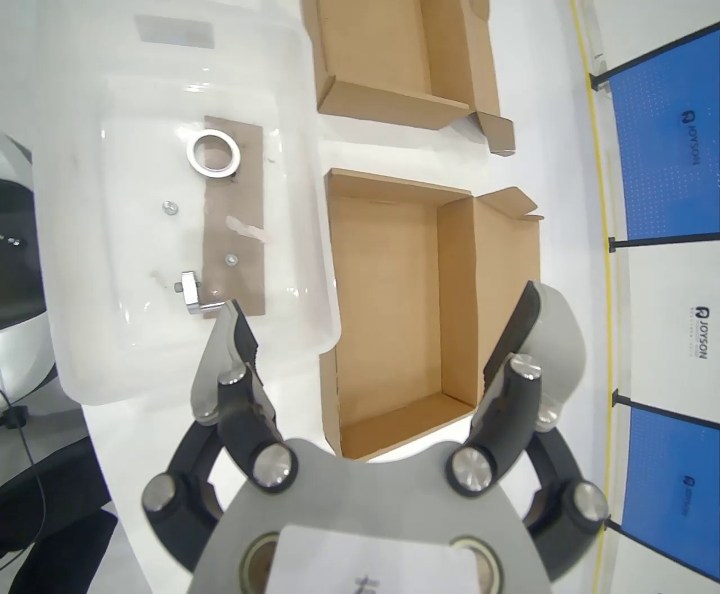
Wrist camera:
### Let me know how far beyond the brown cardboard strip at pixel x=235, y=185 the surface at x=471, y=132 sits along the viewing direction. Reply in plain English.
My estimate is 19 cm.

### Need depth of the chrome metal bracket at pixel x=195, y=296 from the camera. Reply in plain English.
Somewhere near 27 cm.

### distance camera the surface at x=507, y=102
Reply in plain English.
Its depth is about 169 cm.

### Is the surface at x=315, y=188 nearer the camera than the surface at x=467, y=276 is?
yes

